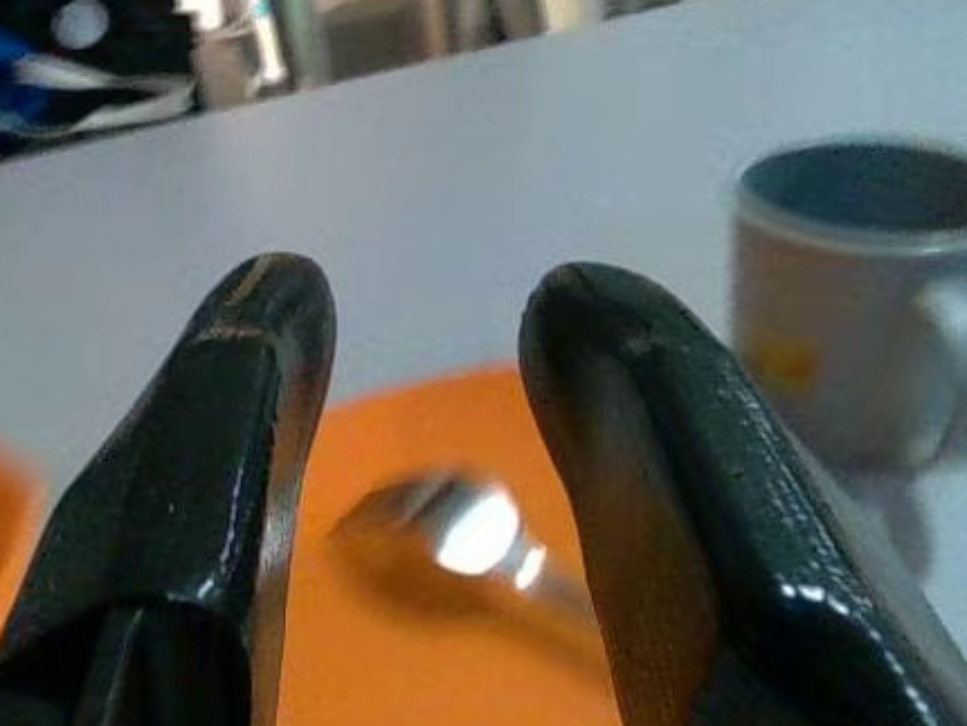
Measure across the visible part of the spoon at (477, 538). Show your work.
Real size ≈ 2.6 cm
Edge pixels: (464, 578), (496, 482)
Size in pixels = √((496 - 464)² + (578 - 482)²) = 101 px
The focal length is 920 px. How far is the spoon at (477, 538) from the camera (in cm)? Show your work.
Distance = focal length · real size / size in pixels = 920 · 2.6 / 101 = 23.7 cm
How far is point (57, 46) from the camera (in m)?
0.92
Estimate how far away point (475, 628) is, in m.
0.23
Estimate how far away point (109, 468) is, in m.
0.07
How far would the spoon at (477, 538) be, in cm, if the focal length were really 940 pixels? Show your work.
Distance = focal length · real size / size in pixels = 940 · 2.6 / 101 = 24.2 cm
